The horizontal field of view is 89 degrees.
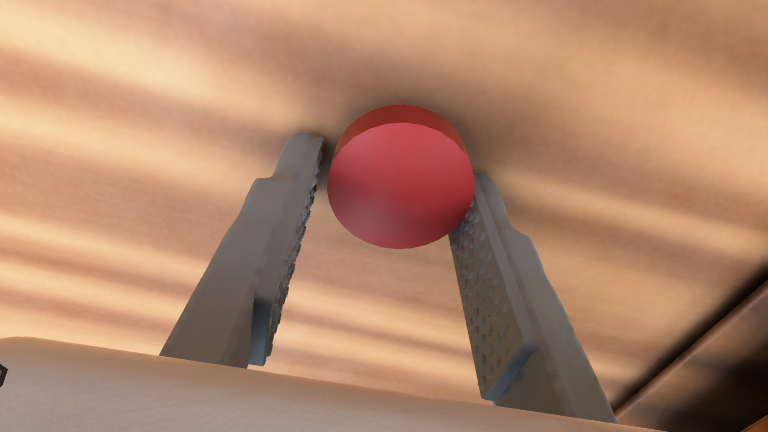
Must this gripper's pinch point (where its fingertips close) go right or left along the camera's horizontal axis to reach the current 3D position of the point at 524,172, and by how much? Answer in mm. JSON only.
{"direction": "right", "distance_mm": 47}

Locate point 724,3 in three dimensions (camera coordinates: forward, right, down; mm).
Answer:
(105, 91, -57)

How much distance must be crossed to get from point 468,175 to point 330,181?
40mm

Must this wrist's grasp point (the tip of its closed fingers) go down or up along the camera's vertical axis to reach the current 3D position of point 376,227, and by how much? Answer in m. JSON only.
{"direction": "down", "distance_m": 0.021}

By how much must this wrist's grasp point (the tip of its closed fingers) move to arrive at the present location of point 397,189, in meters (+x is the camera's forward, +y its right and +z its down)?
(-0.033, 0.002, 0.010)

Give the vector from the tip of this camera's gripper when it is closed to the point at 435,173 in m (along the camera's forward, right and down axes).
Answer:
(-0.034, 0.013, 0.006)

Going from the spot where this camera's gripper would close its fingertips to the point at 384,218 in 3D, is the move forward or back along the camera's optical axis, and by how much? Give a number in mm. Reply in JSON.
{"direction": "back", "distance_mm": 27}

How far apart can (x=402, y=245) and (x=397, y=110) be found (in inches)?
1.69

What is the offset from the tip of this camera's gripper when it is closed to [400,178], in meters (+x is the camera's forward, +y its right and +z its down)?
(-0.035, 0.003, 0.007)

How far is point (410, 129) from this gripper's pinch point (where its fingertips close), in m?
0.040

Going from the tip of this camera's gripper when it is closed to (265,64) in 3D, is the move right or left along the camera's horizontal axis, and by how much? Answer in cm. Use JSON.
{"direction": "left", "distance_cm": 3.7}

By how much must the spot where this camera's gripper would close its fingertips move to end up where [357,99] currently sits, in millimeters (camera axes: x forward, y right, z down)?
(-24, -10, -18)

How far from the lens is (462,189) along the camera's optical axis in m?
0.115

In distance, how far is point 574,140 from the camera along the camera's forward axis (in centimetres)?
12.8

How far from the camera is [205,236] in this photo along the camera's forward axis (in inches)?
6.05

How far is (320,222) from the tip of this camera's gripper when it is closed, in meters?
0.033

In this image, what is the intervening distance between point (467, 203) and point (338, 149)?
42 mm

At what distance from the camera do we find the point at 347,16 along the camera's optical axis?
0.108m

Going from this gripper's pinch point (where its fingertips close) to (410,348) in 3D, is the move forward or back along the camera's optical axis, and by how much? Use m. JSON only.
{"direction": "forward", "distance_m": 0.047}

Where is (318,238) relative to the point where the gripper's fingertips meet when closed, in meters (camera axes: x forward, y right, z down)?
(0.008, -0.027, 0.026)
